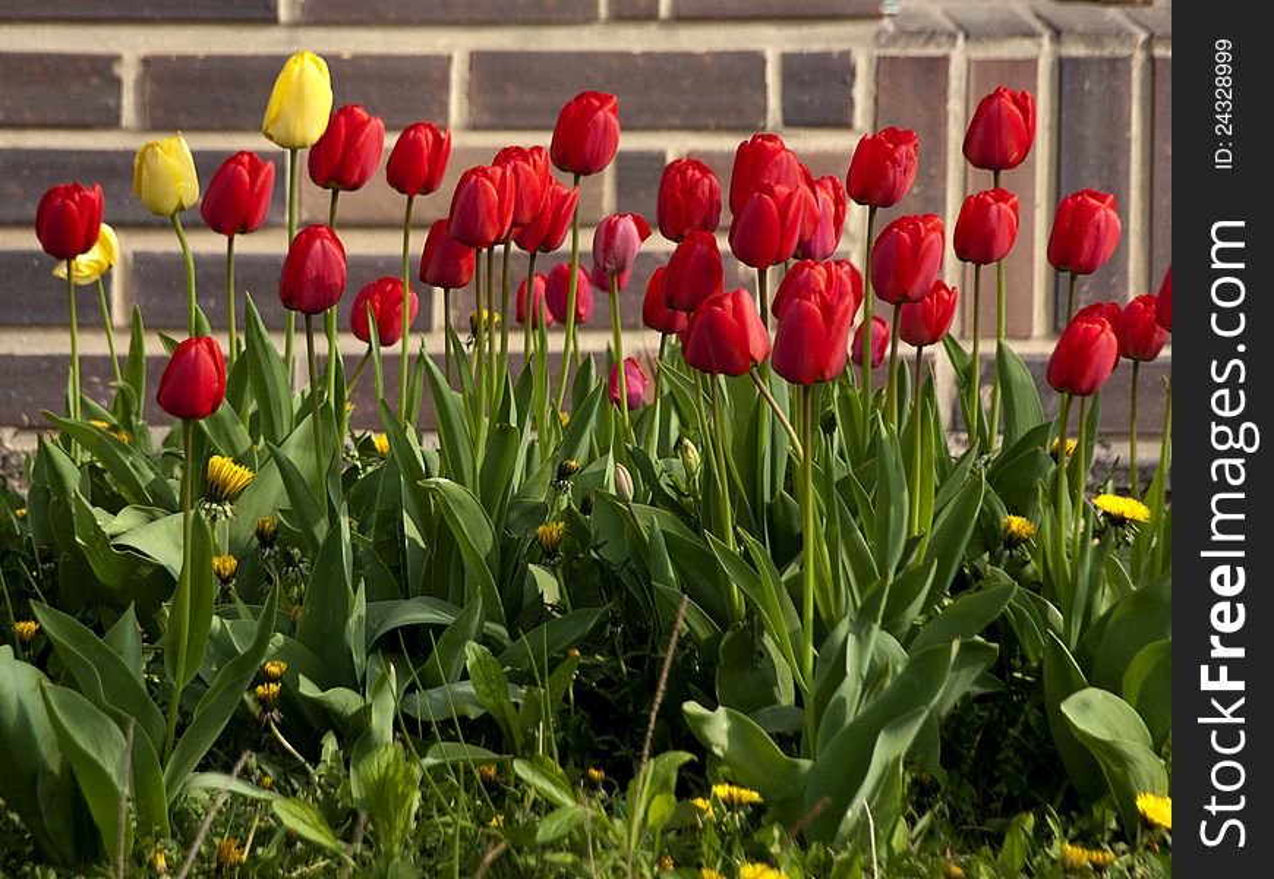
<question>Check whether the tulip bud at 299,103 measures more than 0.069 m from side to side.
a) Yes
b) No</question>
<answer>b</answer>
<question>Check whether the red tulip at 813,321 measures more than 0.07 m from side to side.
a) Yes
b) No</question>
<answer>b</answer>
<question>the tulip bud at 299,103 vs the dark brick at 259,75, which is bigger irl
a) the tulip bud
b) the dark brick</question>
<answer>b</answer>
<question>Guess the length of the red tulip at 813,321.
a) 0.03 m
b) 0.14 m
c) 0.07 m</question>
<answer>c</answer>
